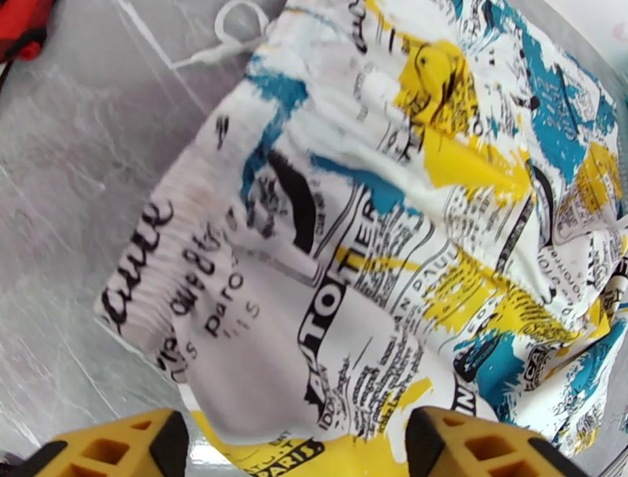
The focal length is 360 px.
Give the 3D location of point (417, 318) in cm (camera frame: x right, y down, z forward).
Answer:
(5.2, 4.0, 17.1)

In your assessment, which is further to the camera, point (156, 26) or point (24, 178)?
point (156, 26)

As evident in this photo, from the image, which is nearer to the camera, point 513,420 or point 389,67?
point 389,67

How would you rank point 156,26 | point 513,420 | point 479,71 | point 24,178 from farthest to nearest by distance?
point 479,71, point 513,420, point 156,26, point 24,178

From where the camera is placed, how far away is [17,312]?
0.132 m

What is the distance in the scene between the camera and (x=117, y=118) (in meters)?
0.156

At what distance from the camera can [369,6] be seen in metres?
0.150

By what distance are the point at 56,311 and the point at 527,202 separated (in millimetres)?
256

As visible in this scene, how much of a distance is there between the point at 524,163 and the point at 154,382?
27.3 centimetres

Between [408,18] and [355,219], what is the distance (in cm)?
11.0

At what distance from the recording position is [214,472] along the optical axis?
0.159 metres

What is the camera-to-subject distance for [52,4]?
135 mm

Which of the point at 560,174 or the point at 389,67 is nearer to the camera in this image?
the point at 389,67

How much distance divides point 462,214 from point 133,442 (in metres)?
0.170

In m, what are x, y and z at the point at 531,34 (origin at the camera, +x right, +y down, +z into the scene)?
(0.220, -0.206, 0.252)

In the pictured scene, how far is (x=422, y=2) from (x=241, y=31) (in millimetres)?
104

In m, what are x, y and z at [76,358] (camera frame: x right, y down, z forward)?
(-0.121, 0.060, 0.142)

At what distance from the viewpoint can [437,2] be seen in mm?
154

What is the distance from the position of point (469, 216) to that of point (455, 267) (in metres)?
0.027

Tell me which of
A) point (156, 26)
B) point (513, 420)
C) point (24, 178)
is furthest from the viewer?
point (513, 420)

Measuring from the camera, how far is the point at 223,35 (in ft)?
0.575

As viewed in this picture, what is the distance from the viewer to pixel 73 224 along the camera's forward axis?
0.147m

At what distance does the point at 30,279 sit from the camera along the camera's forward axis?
0.137m
